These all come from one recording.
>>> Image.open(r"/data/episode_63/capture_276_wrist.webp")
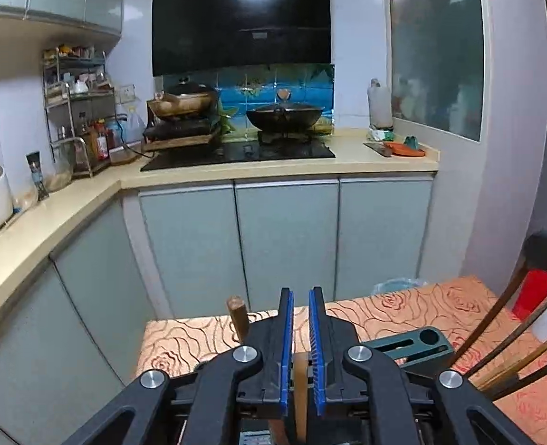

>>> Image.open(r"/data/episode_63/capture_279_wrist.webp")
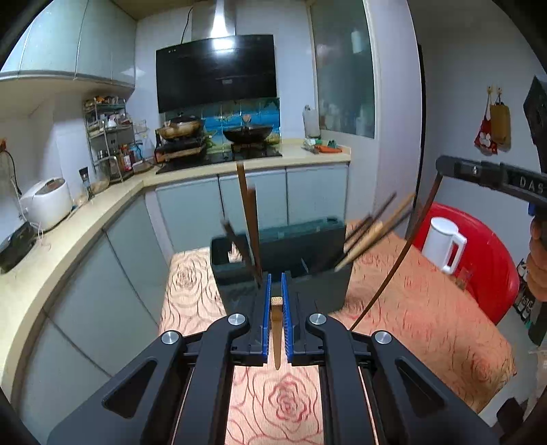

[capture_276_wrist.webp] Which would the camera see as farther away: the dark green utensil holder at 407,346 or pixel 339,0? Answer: pixel 339,0
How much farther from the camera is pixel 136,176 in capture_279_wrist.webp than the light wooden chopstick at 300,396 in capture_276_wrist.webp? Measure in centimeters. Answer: 101.5 cm
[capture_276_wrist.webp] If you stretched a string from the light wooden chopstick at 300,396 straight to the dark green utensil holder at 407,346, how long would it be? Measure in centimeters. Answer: 15.1 cm
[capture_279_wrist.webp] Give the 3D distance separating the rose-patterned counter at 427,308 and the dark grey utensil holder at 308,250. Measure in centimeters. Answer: 29.6 cm
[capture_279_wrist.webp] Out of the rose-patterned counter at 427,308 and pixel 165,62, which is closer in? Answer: the rose-patterned counter at 427,308
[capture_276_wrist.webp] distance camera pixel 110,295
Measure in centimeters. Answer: 86.3 cm
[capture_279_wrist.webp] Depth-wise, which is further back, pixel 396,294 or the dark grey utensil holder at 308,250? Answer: pixel 396,294
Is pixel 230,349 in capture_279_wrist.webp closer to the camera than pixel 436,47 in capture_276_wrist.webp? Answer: yes
